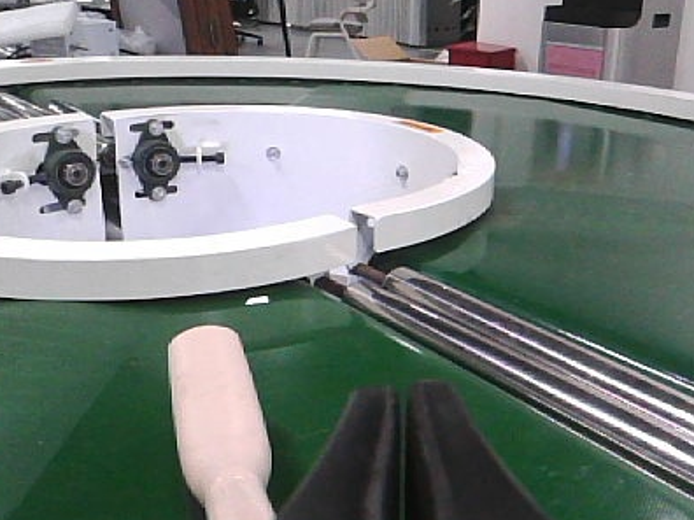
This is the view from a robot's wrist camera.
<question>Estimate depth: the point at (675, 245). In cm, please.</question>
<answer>78.7 cm</answer>
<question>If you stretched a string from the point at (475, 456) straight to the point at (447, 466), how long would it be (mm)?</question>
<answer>5 mm</answer>
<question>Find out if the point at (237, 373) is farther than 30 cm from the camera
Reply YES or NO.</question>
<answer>YES</answer>
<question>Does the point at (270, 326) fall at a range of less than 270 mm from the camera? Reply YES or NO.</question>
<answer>NO</answer>
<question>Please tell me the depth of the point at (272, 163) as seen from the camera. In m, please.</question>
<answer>1.177 m</answer>
